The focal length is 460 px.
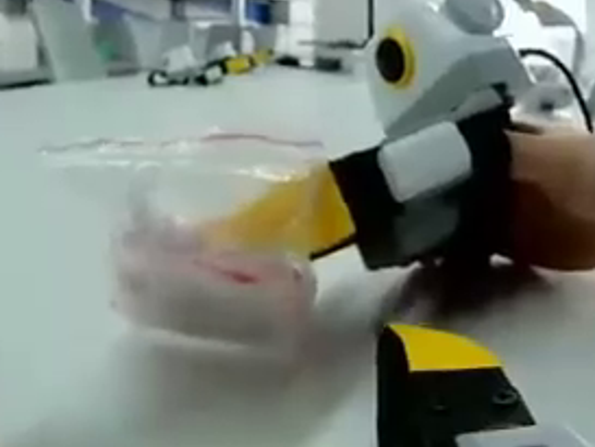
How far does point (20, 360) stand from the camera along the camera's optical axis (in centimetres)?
15.8

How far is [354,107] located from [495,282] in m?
0.624

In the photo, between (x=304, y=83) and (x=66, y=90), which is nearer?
(x=66, y=90)

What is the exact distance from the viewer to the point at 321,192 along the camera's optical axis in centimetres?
16.2

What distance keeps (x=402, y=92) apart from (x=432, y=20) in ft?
0.137

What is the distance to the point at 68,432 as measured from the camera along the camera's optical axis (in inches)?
5.20

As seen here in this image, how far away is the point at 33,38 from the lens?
1.849m

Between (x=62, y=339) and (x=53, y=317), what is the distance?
0.018 m

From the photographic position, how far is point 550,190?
0.210 metres

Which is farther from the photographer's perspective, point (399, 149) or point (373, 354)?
point (373, 354)

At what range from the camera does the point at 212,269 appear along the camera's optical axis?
0.487 ft

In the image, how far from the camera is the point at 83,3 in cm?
196.2

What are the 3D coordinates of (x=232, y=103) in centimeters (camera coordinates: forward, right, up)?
(79.9, -11.5, 21.4)

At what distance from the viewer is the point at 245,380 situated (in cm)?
17.3

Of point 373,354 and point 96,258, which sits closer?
point 373,354

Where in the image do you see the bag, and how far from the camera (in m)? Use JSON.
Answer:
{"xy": [208, 240], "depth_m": 0.146}

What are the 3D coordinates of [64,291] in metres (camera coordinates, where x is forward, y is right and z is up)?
(0.210, -0.114, -0.038)

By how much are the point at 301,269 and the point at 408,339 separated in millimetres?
47
